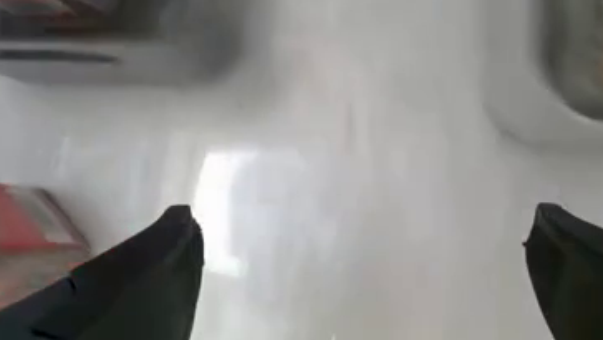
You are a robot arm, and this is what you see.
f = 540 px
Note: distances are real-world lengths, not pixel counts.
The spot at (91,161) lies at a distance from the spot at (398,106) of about 14.1 centimeters.
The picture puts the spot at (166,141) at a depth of 24.5 centimeters.
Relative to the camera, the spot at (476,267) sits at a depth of 22.9 centimeters.
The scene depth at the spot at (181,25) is 18.1 centimeters.
